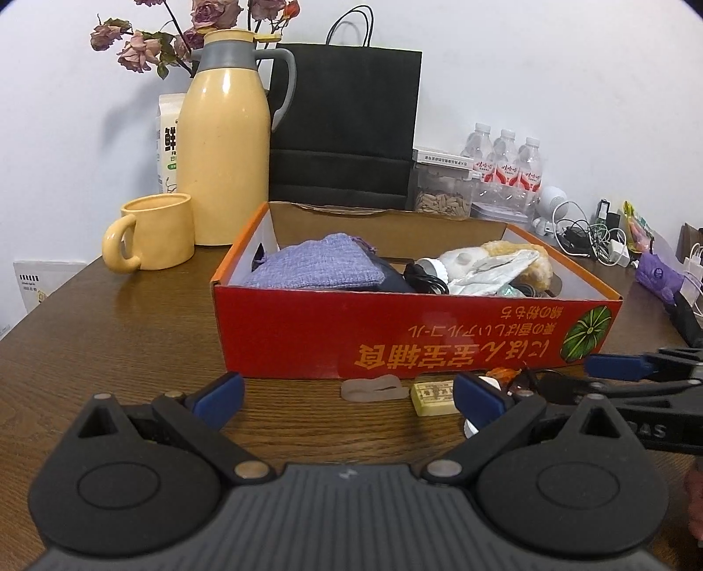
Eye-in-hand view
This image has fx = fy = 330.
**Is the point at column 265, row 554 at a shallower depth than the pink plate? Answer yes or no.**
Can't see any pink plate

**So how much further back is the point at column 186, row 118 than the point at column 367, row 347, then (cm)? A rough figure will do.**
Roughly 15 cm

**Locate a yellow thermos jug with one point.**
column 223, row 149

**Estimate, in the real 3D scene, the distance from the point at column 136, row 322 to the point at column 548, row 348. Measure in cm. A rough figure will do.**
Roughly 36 cm

